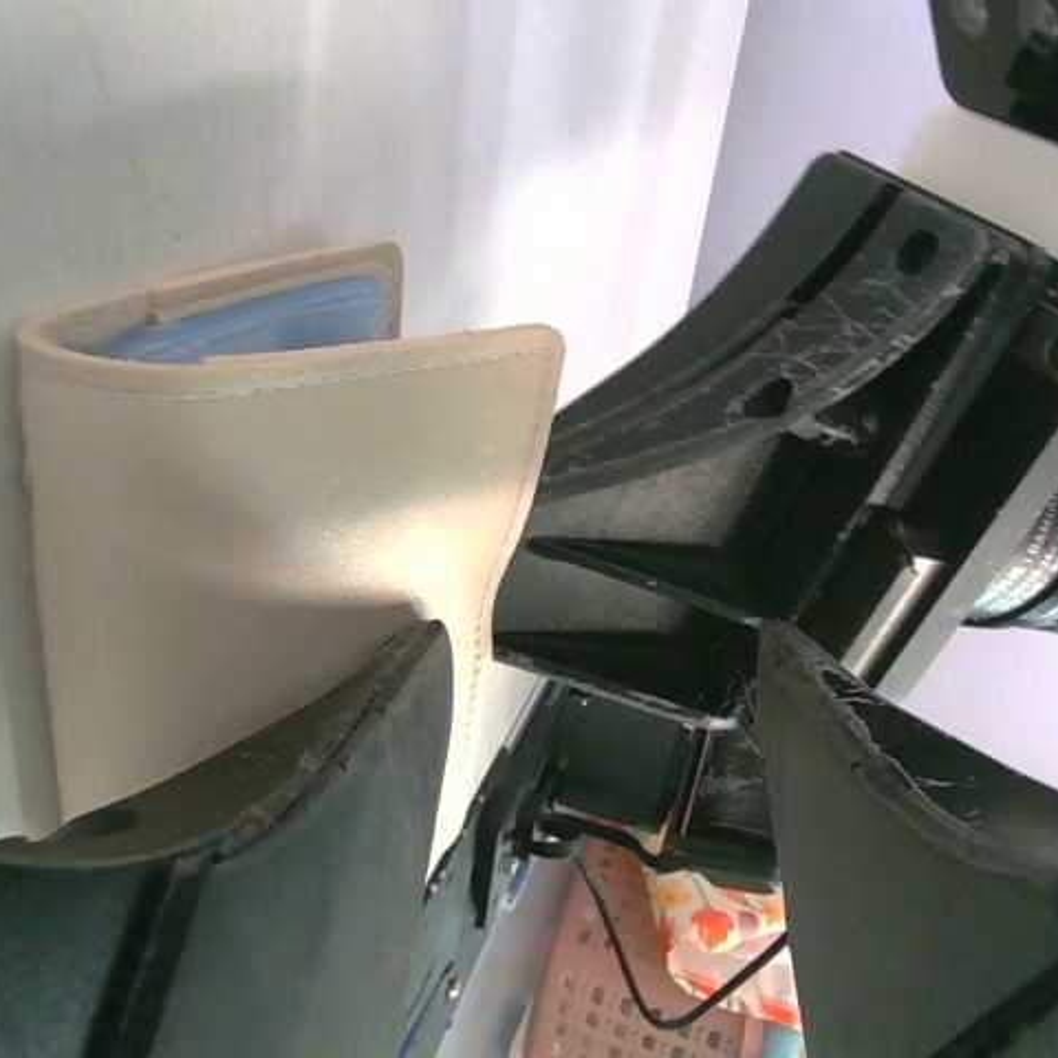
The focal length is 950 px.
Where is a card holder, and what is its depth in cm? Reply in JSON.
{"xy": [283, 457], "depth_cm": 10.8}
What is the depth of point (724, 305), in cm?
17.2
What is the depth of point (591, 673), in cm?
17.5
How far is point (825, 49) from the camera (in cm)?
58.0
